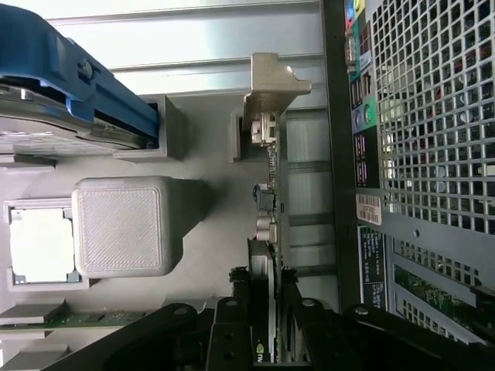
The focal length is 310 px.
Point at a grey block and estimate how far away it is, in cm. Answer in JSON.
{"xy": [119, 226], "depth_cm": 8.3}
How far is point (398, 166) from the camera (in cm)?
15.3
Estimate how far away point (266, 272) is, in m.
0.14
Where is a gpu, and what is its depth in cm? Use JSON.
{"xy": [268, 205], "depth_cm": 14.7}
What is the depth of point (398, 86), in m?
0.15
